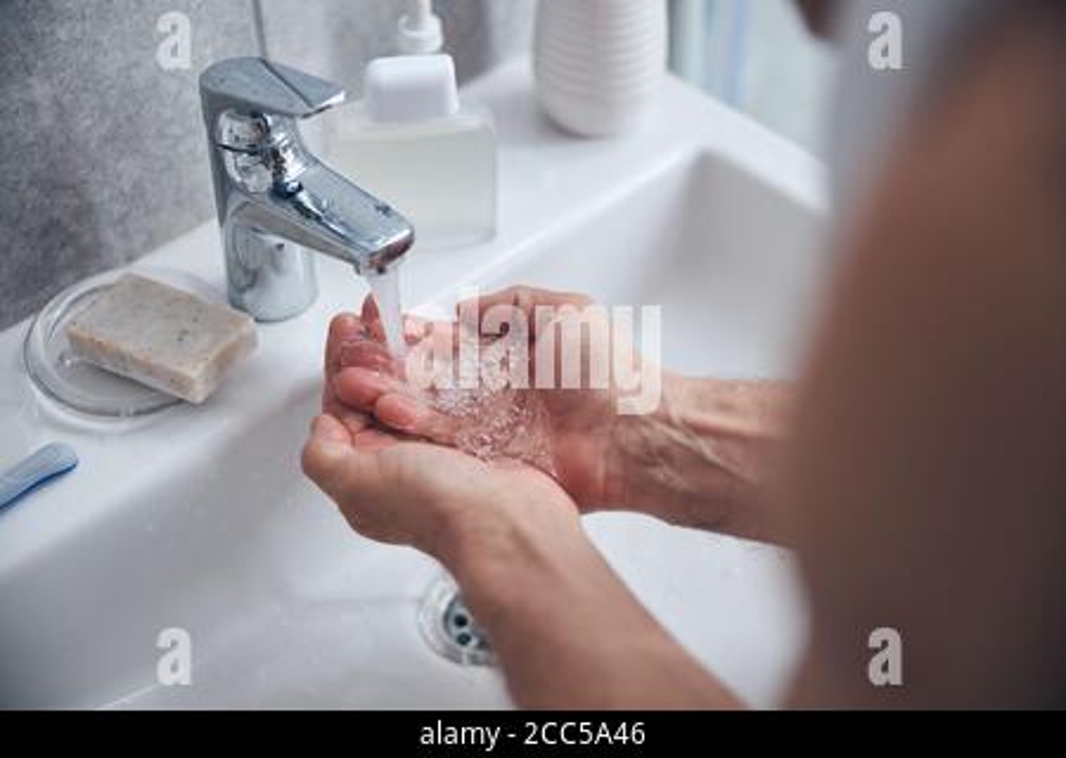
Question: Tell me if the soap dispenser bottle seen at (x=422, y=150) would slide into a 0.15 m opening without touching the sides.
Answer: Yes.

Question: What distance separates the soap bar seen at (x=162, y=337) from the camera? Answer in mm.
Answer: Estimated at 1040 mm.

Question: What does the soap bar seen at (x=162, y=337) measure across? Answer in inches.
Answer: Probably around 2.1 in.

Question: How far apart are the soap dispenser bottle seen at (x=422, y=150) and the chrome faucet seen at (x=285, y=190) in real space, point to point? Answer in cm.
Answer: Just about 12.8 cm.

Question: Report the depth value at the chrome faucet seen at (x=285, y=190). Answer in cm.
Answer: Approximately 100.2 cm.

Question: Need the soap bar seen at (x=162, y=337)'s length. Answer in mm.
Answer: It comes to about 94 mm.

